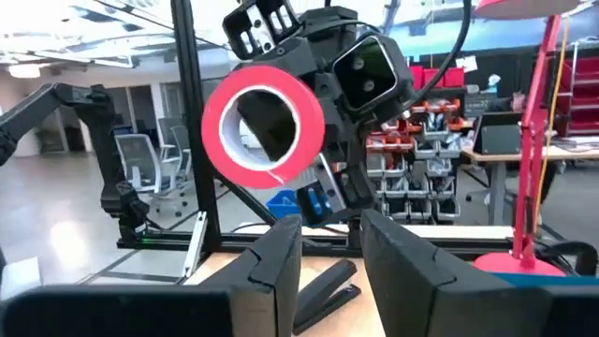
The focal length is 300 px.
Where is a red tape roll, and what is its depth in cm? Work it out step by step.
Pixel: (256, 173)
Edge pixels: (223, 175), (299, 81)
Size in the image = sqrt((299 - 223)^2 + (175 - 81)^2) = 121 px
True size: about 6.4 cm
Depth = focal length * true size / size in the image = 300 * 6.4 / 121 = 15.9 cm
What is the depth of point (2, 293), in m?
0.869
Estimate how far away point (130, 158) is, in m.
3.568
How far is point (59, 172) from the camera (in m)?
4.841
